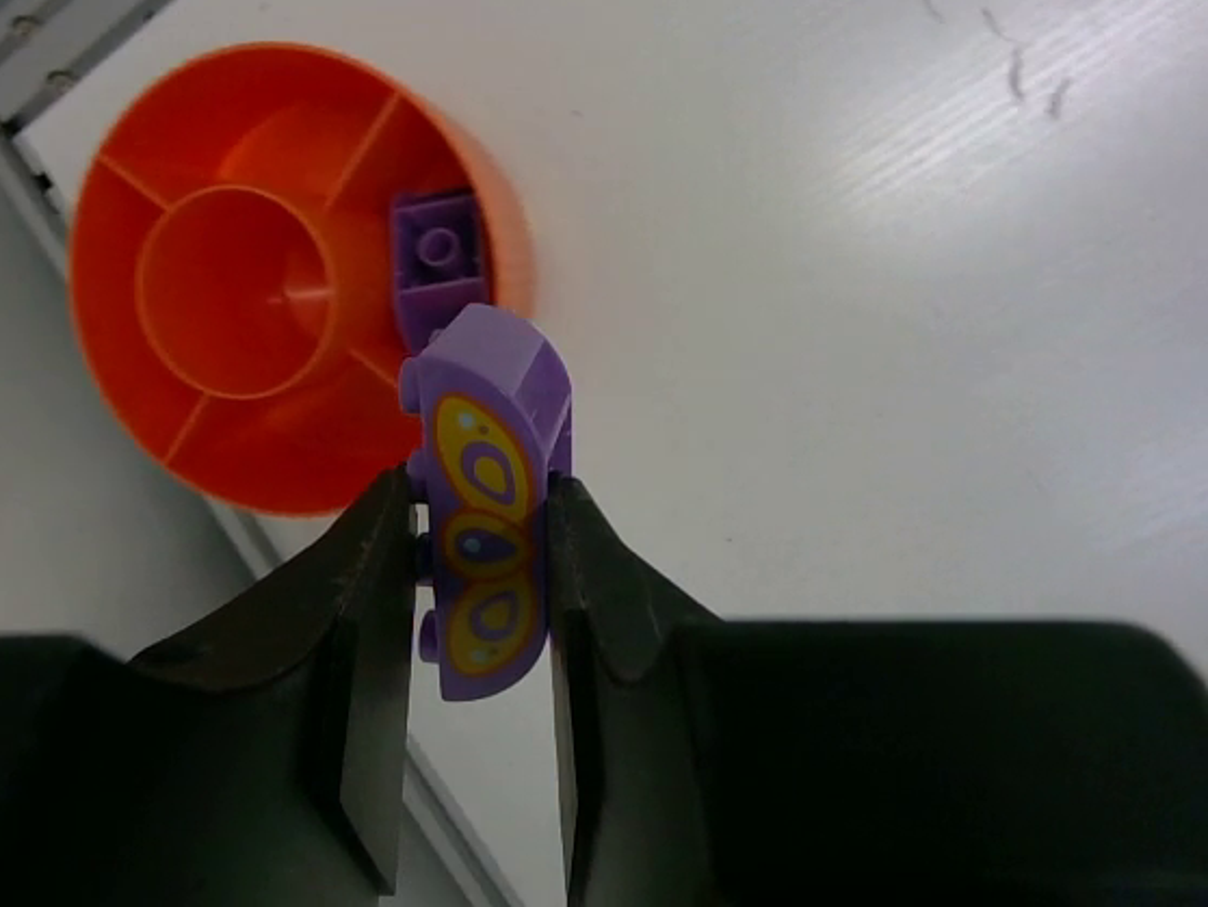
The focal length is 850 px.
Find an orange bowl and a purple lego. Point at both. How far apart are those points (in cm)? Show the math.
Orange bowl: at (228, 252), depth: about 27.9 cm
Purple lego: at (488, 388), depth: about 12.9 cm
Gap in the image plane: about 10.2 cm
Depth gap = 27.9 - 12.9 = 15.0 cm
Straight-line distance = sqrt(gap in the image plane^2 + depth gap^2) = sqrt(10.2^2 + 15.0^2) = 18.1 cm
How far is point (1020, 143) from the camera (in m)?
0.30
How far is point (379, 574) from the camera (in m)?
0.10
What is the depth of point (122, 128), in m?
0.27
